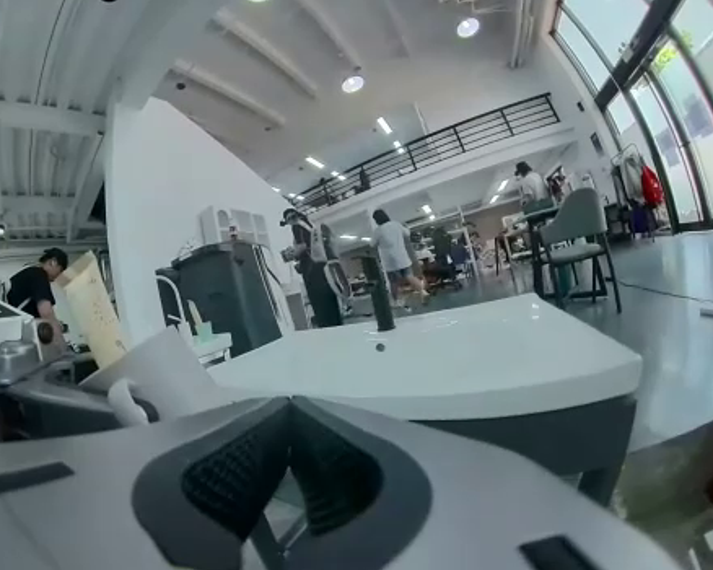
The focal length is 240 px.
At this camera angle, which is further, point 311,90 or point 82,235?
point 311,90

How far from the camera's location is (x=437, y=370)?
0.29 metres

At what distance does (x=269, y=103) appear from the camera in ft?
18.04

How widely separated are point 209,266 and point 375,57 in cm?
671.9

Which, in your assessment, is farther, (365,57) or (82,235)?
(365,57)

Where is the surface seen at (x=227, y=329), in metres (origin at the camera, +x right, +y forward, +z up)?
(-0.812, 1.401, -0.294)

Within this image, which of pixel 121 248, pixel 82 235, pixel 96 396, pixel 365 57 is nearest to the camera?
pixel 96 396

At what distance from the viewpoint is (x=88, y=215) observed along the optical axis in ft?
6.70

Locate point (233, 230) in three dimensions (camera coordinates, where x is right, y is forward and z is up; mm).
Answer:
(-976, 1779, 447)

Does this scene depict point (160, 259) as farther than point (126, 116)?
Yes

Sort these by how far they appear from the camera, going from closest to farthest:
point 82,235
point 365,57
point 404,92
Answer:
point 82,235 < point 365,57 < point 404,92

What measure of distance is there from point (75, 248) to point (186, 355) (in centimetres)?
507.3

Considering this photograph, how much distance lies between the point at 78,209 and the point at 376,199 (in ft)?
20.12

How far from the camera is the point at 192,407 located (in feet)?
0.42

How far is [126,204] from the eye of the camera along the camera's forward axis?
110.1 cm

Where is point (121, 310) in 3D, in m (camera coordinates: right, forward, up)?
(-1.368, 1.030, -0.162)

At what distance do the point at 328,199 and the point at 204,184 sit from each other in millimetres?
4722

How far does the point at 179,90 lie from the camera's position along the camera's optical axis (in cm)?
379.0

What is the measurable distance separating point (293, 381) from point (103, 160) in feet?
9.51

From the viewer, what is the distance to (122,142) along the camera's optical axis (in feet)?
3.56

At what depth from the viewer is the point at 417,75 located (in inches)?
212.55

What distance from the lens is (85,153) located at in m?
1.33

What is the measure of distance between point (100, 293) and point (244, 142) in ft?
27.03
